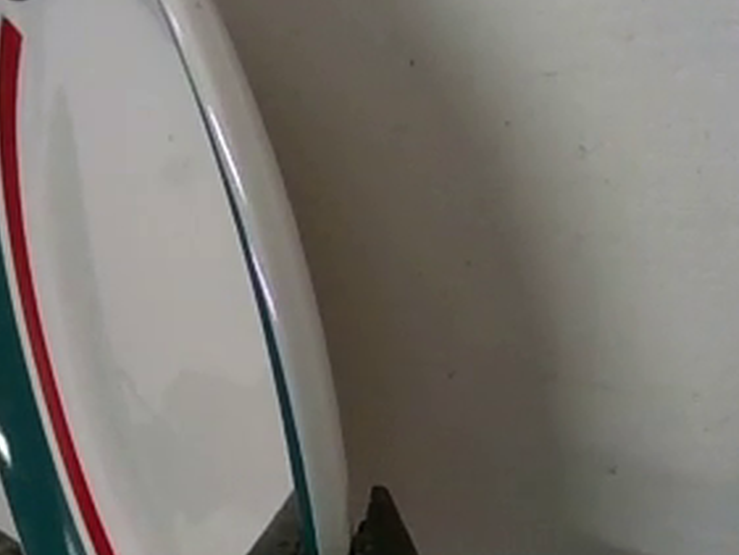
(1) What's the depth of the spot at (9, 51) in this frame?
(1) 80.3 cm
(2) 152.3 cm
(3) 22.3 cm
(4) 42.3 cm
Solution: 3
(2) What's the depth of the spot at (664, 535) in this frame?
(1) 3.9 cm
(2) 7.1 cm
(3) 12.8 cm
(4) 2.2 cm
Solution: 3
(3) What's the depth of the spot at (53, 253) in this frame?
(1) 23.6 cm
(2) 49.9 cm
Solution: 1
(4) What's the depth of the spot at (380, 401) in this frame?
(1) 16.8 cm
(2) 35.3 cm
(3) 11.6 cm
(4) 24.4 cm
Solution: 1
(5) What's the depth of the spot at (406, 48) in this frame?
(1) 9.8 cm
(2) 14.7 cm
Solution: 2
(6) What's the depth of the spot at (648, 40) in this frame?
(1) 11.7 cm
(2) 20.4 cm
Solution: 1
